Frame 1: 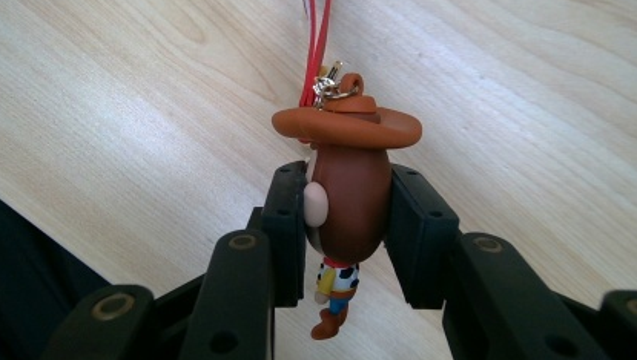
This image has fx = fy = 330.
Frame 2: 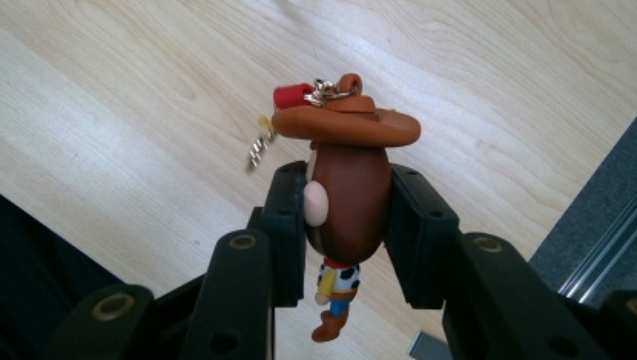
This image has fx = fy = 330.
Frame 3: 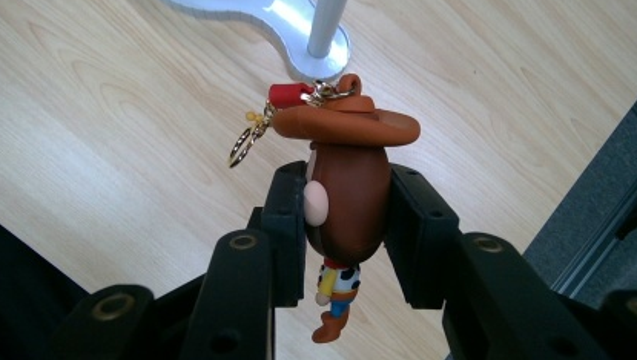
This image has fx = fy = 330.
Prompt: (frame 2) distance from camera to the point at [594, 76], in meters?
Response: 0.261 m

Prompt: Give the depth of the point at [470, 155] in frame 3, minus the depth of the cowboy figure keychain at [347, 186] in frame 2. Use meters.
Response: 0.239 m

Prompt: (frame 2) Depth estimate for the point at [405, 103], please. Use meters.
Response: 0.250 m

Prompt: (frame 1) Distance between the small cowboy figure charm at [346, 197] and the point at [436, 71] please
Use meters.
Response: 0.112 m

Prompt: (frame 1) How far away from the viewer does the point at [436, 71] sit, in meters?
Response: 0.168 m

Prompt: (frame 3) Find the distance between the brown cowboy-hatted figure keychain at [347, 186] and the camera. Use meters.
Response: 0.090 m

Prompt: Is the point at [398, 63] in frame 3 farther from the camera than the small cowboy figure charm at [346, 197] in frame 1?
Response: Yes

